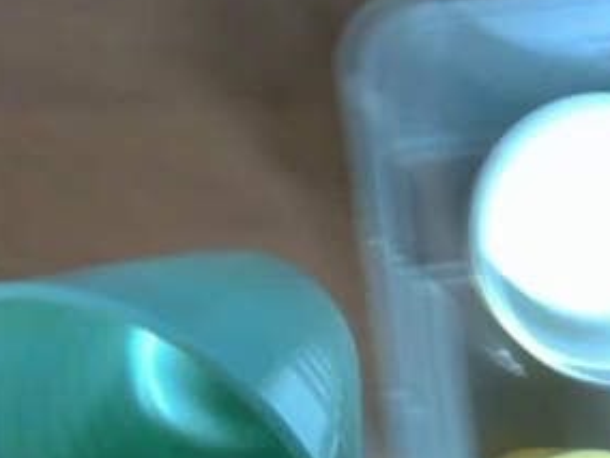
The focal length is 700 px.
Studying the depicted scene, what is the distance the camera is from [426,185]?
0.374 m

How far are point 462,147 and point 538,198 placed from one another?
0.248 ft

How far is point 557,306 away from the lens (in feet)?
1.004

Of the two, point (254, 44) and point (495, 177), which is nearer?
point (495, 177)

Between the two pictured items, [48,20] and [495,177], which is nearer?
[495,177]

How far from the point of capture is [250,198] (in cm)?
37.7

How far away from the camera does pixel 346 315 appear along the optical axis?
364mm

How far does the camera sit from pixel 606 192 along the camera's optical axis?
12.27 inches

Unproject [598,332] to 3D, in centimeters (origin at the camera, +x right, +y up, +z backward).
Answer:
(13.1, -4.6, -30.3)

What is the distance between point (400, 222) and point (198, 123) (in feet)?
0.398

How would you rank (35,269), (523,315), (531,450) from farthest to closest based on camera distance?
(35,269)
(531,450)
(523,315)

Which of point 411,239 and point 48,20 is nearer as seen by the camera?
point 411,239

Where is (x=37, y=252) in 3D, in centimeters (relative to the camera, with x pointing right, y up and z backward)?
(-14.1, -1.3, -37.6)

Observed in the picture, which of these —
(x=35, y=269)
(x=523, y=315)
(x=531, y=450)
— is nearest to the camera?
(x=523, y=315)

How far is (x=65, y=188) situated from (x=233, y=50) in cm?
11.7

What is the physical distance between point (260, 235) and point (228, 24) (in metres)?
0.119

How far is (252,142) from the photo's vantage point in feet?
1.257

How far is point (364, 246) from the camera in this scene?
371 millimetres

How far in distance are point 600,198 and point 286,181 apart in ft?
0.520

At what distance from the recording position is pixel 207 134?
38.5 cm

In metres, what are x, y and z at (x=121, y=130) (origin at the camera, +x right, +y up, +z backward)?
(-0.099, 0.053, -0.387)

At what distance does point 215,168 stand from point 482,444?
0.202 m

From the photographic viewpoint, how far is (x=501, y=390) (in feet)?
1.159
